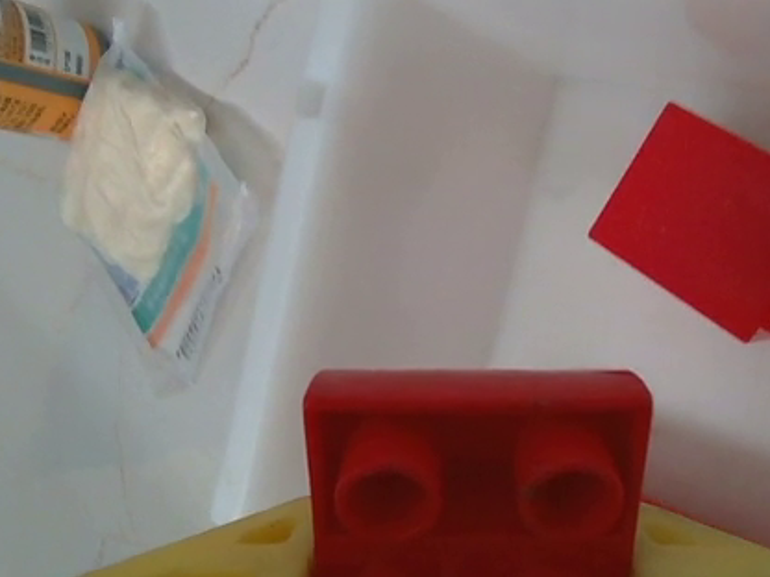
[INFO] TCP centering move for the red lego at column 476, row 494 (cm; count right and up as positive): 0.0, 2.2
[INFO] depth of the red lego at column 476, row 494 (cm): 7.0
